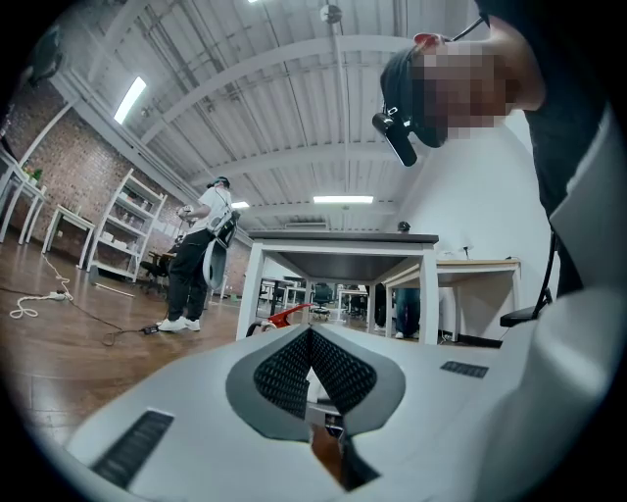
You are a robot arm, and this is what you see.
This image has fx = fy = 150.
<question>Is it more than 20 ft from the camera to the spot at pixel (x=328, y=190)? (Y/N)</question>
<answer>N.</answer>
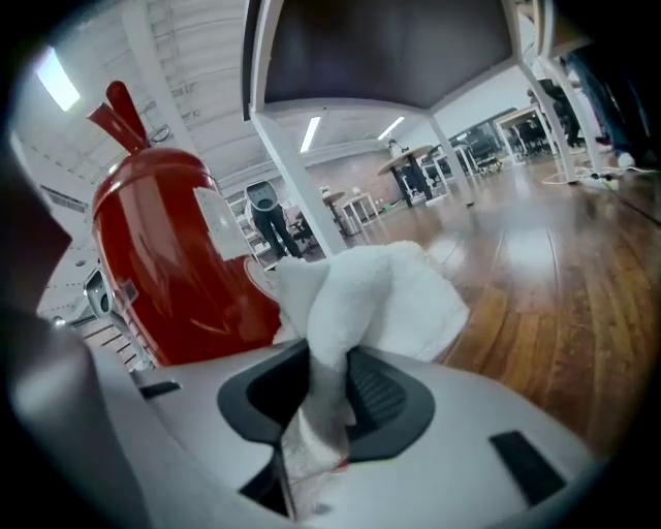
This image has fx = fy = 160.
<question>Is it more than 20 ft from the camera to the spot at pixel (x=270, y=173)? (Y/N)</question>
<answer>N.</answer>
